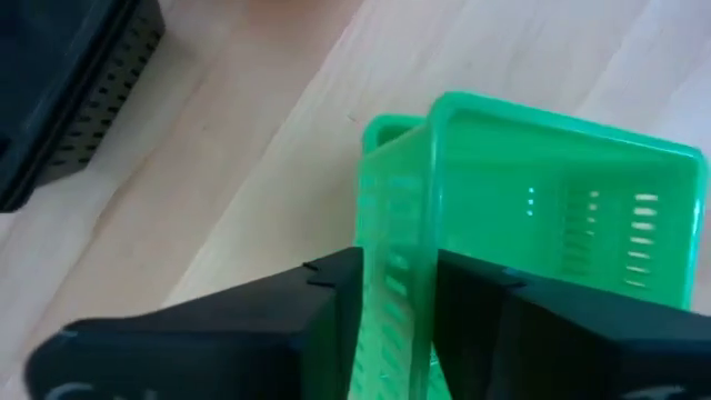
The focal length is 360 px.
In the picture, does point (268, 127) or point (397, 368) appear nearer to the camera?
point (397, 368)

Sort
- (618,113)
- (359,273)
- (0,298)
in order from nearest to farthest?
(359,273) < (0,298) < (618,113)

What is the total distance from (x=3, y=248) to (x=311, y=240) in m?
0.137

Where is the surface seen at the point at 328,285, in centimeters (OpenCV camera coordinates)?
(-0.6, 1.5, 6.8)

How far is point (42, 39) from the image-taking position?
4.44 inches

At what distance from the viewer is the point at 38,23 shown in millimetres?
112

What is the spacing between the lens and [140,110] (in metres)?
0.167

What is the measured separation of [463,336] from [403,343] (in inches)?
0.83

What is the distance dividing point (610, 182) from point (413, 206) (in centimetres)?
13.0

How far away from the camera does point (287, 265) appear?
0.183 metres

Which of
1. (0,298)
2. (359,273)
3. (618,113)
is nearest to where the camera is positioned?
(359,273)

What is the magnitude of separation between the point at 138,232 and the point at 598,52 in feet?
0.883

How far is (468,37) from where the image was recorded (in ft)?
0.634

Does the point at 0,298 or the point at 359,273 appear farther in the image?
the point at 0,298

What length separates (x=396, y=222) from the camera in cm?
10.5

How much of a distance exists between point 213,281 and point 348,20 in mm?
147

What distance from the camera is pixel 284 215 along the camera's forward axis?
0.182 meters

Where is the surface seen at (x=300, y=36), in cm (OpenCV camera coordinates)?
(-2.9, -8.3, 17.7)

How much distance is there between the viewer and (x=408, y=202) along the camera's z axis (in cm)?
9.9

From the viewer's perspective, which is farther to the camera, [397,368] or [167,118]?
[167,118]

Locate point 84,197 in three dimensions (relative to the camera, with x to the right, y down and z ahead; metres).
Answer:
(-0.126, -0.003, 0.164)

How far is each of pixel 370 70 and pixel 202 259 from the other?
0.416 ft

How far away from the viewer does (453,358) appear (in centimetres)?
8.3
